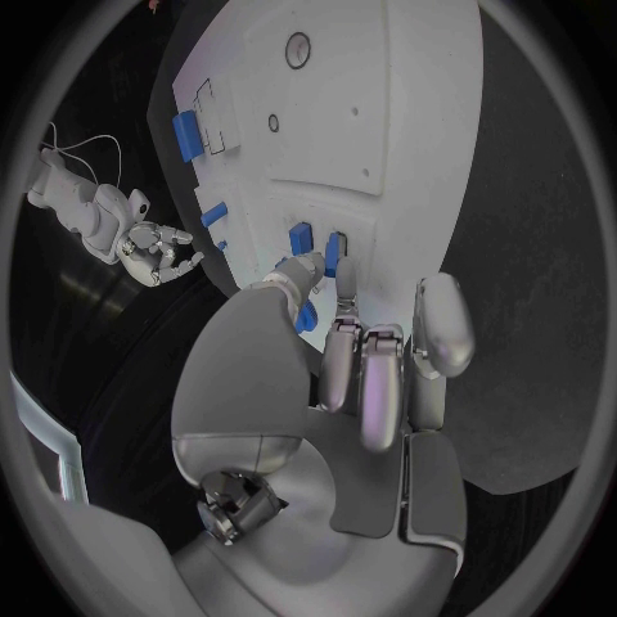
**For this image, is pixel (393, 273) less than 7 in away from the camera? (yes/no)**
Yes.

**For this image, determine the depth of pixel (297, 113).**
Roughly 3.6 in.

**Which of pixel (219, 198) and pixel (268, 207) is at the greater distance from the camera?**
Pixel (219, 198).

